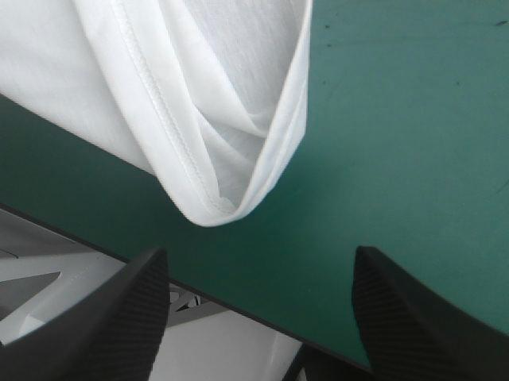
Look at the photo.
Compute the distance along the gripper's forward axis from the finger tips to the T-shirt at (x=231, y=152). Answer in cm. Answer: 7.3 cm
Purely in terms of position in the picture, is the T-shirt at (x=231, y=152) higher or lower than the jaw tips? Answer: higher
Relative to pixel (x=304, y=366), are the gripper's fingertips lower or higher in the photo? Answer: higher
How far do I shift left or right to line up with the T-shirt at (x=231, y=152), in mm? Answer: left: 12 mm
